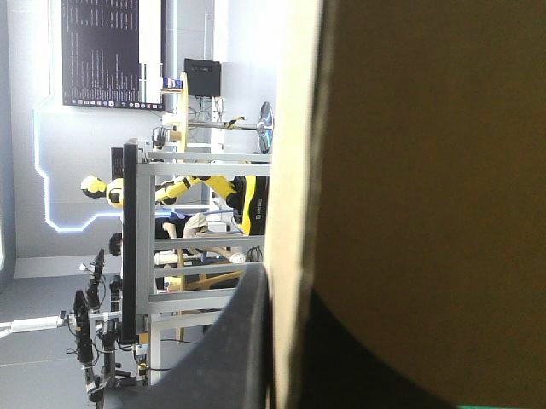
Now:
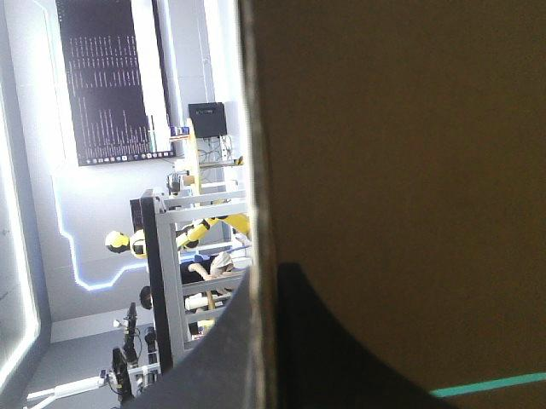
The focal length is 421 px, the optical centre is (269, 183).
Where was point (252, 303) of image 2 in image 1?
on the gripper
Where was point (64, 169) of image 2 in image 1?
[47, 105]
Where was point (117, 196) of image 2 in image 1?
[99, 141]
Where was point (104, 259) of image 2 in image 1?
[78, 203]
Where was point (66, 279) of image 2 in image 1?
[36, 217]
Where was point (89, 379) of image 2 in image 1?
[48, 318]
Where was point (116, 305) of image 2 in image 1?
[85, 250]
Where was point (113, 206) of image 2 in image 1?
[93, 151]
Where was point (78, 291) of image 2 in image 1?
[47, 231]
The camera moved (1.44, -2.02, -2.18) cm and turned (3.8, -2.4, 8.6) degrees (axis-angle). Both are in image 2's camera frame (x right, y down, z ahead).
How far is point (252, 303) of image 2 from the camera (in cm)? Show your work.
Same point in image 1: it moves with the camera, so can't triangulate
Estimated depth ≈ 9.2 cm
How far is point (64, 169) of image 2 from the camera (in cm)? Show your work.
Same point in image 1: (47, 105)
Lens distortion: small
Corrected for the turn = (47, 105) rotated by (-3.8, 2.4, -8.6) degrees = (64, 166)
Shift in y = 166 - 169 = -3 px, too small to triangulate
Estimated depth ≈ 427.2 cm
